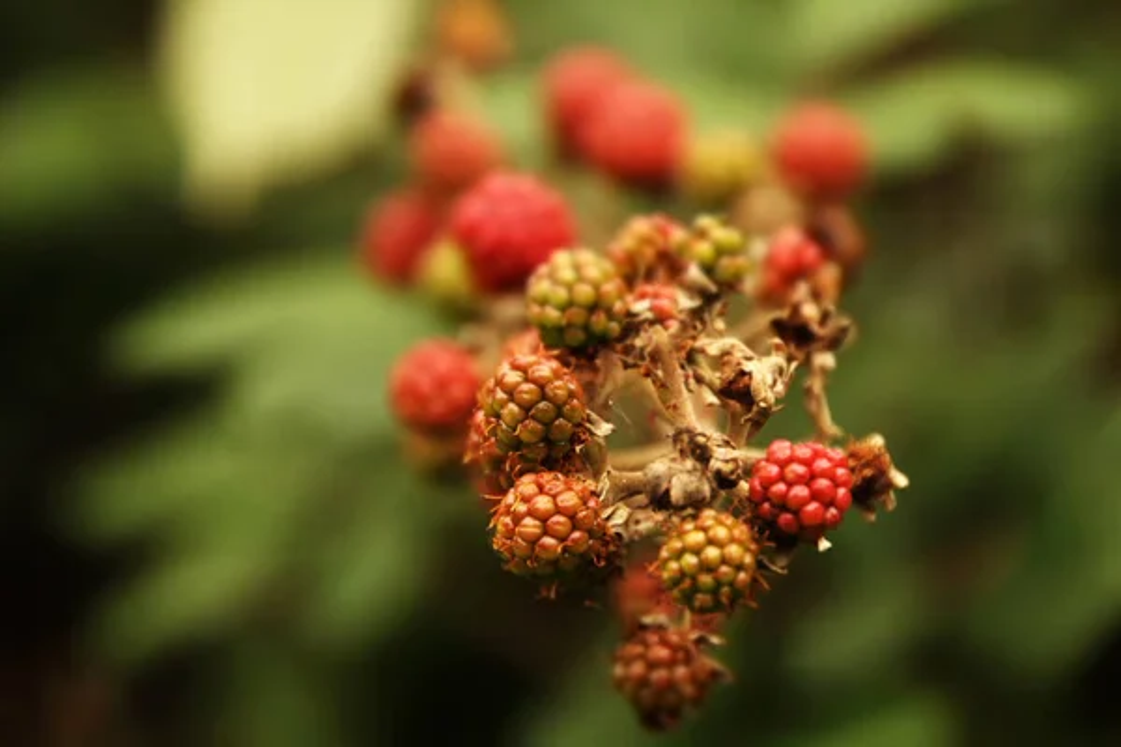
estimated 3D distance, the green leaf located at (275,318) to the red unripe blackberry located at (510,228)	8.0cm
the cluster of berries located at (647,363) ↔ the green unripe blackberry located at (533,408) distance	1.4cm
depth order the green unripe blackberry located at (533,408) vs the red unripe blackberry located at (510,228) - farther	the red unripe blackberry
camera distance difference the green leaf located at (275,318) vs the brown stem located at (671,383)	11.0cm
